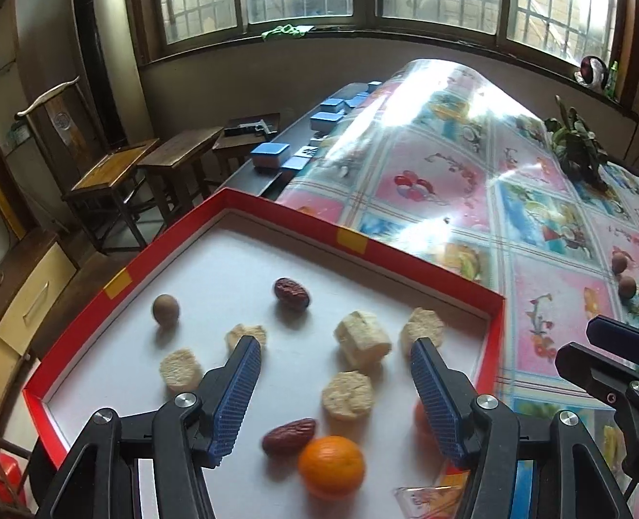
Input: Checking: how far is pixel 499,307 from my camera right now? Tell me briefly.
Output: Looks like 0.181 m.
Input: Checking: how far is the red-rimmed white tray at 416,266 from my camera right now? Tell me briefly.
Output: Looks like 0.210 m.
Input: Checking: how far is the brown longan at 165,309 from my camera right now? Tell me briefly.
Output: Looks like 0.183 m.
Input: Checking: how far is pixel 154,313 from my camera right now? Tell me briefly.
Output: Looks like 0.182 m.
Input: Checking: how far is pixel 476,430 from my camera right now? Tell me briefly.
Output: Looks like 0.061 m.
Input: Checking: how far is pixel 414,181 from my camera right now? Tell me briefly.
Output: Looks like 0.310 m.
